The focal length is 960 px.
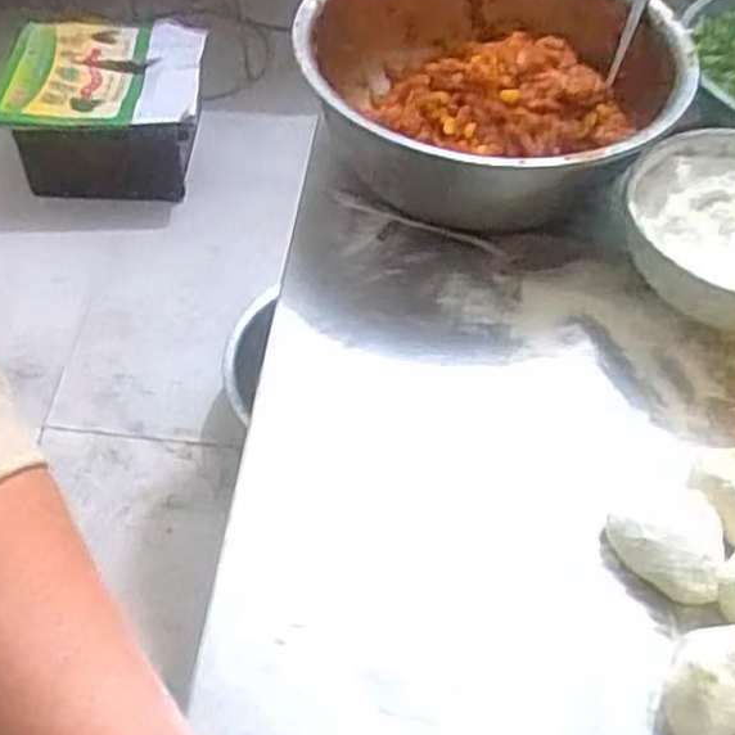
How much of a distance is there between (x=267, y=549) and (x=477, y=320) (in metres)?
0.196

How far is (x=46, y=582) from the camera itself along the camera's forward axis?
271mm

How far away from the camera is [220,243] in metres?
1.660

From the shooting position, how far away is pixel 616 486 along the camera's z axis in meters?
0.491

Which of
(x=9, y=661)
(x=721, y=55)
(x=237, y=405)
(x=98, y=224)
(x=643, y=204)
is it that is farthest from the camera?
(x=98, y=224)

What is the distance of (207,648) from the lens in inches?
17.08

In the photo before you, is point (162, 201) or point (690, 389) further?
point (162, 201)

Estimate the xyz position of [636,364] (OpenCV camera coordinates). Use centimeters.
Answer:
(15.3, -0.2, 55.0)

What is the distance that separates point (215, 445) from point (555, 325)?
34.86 inches

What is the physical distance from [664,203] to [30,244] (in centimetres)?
136.1

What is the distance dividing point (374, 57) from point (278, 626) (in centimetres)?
44.9

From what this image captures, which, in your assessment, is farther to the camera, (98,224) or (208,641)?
(98,224)

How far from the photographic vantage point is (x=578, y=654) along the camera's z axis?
446 millimetres

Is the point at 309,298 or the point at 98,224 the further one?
the point at 98,224

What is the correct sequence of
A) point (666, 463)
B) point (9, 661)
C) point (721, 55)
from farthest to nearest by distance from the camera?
point (721, 55)
point (666, 463)
point (9, 661)

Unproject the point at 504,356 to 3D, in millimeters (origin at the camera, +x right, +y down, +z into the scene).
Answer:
(79, -6, 558)

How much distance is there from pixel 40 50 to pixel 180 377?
691mm

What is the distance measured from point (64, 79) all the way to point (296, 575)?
1451mm

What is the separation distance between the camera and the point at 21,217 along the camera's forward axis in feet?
5.744

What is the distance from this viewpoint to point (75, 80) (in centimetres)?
168.3

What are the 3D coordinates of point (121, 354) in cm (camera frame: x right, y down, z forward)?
(-39.0, -2.1, 150.1)

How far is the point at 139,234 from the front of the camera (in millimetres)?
1687

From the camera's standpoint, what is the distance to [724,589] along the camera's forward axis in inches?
17.50
